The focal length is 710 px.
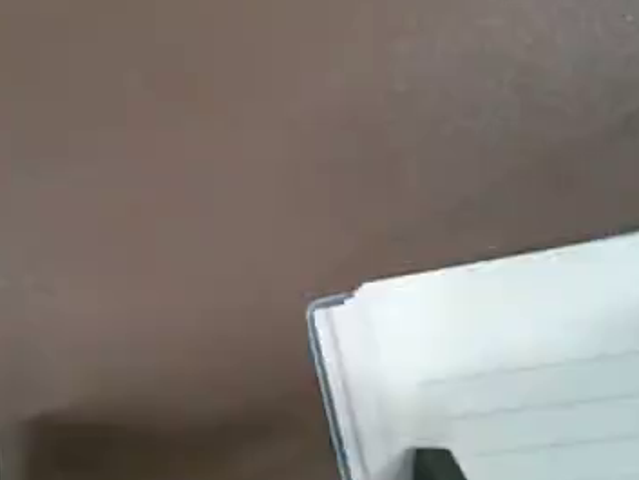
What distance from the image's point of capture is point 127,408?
154 mm

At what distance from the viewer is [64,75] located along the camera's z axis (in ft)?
0.498

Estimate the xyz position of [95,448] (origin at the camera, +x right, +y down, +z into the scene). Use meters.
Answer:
(-0.051, 0.047, 0.155)

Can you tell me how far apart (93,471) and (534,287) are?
0.341 feet

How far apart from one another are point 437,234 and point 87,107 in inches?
3.21

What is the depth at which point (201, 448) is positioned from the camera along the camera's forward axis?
0.508ft

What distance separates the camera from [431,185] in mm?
152

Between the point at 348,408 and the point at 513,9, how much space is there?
0.091 meters

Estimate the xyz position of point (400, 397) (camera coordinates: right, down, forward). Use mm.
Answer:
(17, 33, 149)

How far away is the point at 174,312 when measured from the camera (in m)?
0.153

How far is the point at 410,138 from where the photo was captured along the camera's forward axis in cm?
15.2

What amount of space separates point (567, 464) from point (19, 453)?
4.67 inches

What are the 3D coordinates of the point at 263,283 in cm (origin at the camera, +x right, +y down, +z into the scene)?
(-1.2, 0.9, 15.3)

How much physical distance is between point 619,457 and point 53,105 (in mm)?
140

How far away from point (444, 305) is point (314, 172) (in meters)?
0.039

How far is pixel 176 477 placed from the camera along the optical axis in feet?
0.509

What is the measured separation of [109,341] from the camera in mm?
154

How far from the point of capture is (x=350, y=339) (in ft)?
0.489
